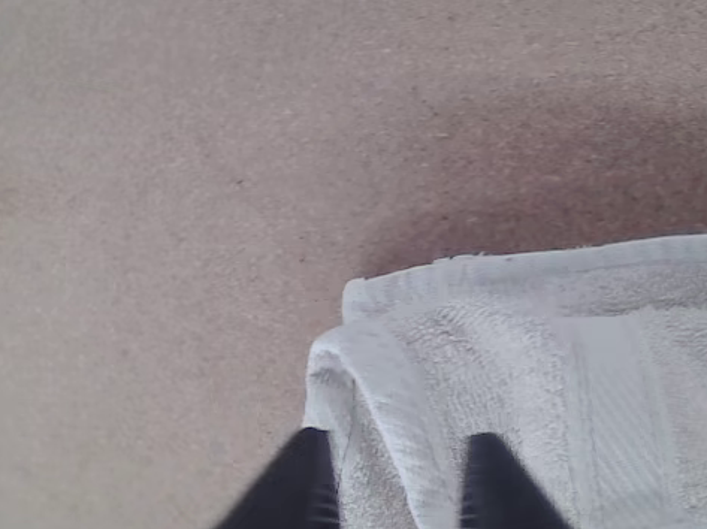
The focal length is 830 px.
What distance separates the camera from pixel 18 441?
14.25 inches

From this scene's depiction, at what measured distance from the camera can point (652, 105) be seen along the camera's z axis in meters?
0.24

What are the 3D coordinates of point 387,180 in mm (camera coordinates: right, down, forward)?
(12, -29, 280)

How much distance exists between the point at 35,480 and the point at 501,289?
25.4cm

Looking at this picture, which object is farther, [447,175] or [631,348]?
[447,175]

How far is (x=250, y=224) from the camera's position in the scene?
0.30 m

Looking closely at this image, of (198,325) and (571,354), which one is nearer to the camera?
(571,354)

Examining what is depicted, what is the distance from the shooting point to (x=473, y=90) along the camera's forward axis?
267 mm

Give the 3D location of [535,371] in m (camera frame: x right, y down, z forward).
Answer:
(0.048, 0.029, 0.215)

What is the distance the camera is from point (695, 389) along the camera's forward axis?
20.5cm

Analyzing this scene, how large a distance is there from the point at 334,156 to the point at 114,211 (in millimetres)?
102

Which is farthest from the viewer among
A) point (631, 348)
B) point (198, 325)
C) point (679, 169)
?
point (198, 325)

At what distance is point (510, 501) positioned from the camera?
0.235ft

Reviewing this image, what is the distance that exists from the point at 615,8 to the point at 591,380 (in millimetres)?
122

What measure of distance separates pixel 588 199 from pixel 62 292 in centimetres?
22.5

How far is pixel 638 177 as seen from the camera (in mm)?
247

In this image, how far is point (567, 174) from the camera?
0.26 m

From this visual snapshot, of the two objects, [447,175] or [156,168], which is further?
[156,168]

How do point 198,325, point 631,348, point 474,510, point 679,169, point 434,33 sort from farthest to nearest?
point 198,325 > point 434,33 > point 679,169 > point 631,348 > point 474,510

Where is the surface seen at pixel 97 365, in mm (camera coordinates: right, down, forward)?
(-111, 43, 336)

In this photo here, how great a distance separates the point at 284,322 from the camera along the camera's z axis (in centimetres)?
29.7

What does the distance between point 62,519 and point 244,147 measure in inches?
7.86

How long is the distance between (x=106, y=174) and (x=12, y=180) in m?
0.06
